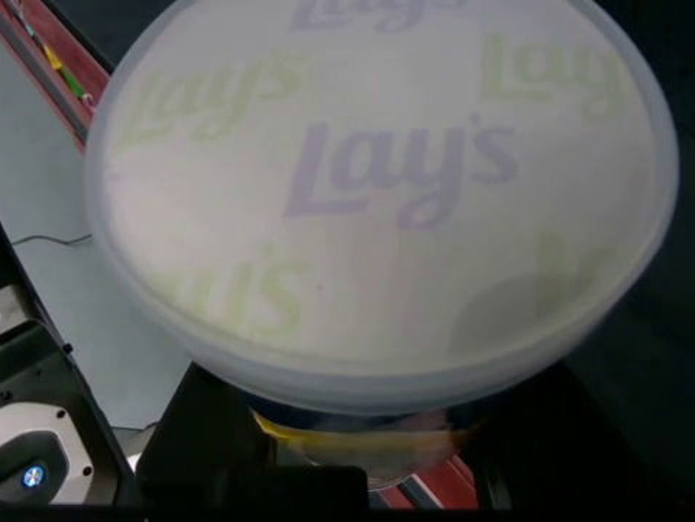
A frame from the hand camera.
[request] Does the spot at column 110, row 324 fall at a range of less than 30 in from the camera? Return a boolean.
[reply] False
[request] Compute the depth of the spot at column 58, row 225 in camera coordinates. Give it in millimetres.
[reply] 1367 mm
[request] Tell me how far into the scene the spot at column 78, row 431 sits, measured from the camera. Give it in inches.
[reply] 16.1 in
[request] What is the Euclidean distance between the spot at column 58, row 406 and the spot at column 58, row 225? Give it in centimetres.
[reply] 113.8 cm
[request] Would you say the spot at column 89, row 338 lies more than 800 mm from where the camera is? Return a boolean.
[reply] True
